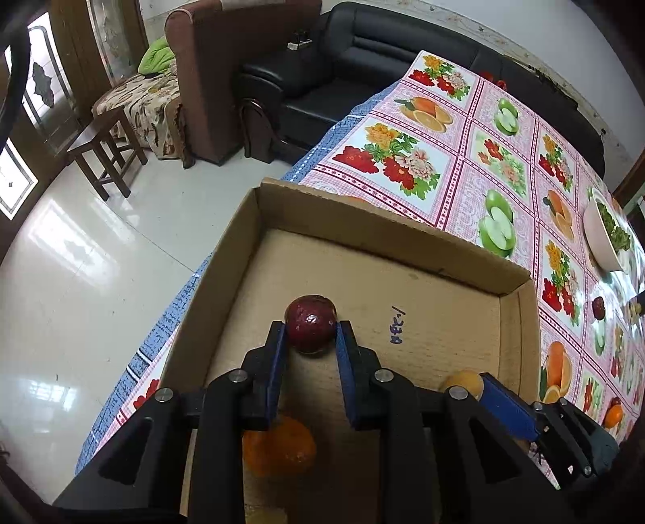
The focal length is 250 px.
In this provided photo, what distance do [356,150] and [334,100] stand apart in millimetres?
955

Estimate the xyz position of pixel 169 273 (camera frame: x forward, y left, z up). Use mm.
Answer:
(1003, 638, -38)

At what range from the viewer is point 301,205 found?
0.140m

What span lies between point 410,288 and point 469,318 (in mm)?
51

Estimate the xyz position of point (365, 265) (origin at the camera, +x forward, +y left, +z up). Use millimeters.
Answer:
(156, -35, 0)

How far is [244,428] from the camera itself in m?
0.064

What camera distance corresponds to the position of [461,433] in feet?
0.154

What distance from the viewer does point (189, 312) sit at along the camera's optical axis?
0.331 feet

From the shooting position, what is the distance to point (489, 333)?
14.1 centimetres

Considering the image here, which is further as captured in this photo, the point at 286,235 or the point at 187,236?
the point at 187,236

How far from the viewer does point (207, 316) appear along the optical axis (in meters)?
0.114

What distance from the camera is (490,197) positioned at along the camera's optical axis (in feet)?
0.663

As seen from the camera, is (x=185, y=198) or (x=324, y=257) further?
(x=185, y=198)

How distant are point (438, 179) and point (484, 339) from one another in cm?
15.0

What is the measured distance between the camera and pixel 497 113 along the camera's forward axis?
25.1cm

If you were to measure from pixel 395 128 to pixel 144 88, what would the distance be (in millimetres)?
1890

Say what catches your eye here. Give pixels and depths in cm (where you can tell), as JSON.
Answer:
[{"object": "brown armchair", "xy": [225, 60], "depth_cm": 77.1}, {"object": "dark red round fruit", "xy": [310, 335], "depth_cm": 11.1}, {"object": "wooden stool", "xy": [105, 148]}, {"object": "black sofa", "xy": [363, 48]}, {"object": "shallow cardboard box", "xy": [363, 218], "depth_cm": 13.7}, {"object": "orange", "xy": [278, 447], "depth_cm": 8.2}]

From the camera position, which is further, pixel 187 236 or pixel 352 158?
pixel 187 236
